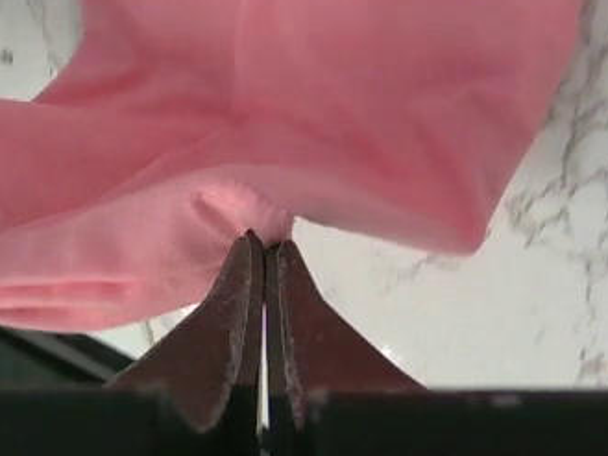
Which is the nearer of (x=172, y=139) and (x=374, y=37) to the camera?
(x=374, y=37)

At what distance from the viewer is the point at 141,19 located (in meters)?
0.28

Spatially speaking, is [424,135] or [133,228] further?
[424,135]

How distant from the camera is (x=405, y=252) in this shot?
0.27m

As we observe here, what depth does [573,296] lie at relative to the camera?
24.1cm

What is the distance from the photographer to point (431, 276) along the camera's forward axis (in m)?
0.27

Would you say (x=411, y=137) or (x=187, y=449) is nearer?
(x=187, y=449)

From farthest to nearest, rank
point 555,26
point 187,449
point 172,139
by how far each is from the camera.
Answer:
point 172,139
point 555,26
point 187,449

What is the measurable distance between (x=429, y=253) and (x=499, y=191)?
0.140ft

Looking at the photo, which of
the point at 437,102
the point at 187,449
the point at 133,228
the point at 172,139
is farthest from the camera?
the point at 172,139

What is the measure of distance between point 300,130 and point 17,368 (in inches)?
10.26

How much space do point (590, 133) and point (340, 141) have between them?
79 mm

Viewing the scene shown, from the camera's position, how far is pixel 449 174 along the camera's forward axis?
22.6 cm

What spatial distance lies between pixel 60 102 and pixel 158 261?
0.474 ft

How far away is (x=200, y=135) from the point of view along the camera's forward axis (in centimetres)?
26.0

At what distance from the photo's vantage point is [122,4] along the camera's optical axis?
28.5cm

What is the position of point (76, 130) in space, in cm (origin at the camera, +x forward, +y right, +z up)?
(23.6, -7.6, 3.3)

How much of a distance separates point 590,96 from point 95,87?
0.19 m

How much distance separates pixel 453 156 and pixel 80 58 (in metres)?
0.16

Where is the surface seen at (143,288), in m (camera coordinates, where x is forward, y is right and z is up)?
(0.176, -0.039, -0.015)

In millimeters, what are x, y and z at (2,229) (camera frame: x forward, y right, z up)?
(210, -89, 0)

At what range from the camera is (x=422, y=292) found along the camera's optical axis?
27.0cm

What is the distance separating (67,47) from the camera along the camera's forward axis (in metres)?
0.31
